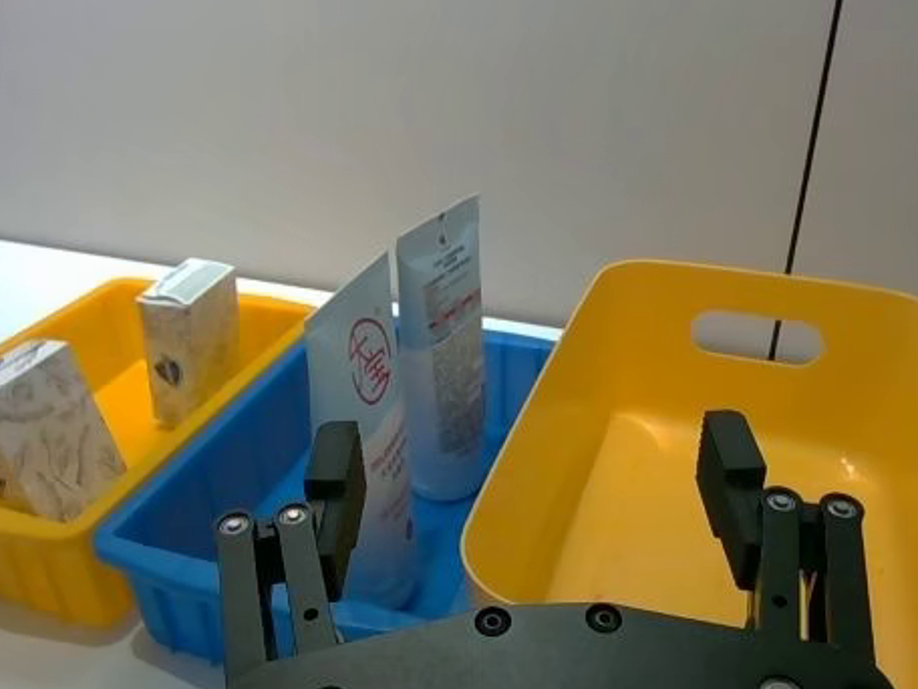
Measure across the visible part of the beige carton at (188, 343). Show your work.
Real span ≈ 6.1 cm
Opposite edges: (143, 347), (238, 339)
Span in the image = √((238 - 143)² + (347 - 339)²) = 95 px
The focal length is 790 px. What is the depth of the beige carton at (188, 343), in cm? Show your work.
Distance = focal length × real span / span in the image = 790 × 6.1 / 95 = 50.7 cm
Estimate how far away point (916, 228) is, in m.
0.57
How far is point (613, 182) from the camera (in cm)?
61.5
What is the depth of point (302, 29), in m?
0.62
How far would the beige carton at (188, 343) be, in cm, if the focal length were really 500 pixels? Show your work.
Distance = focal length × real span / span in the image = 500 × 6.1 / 95 = 32.1 cm
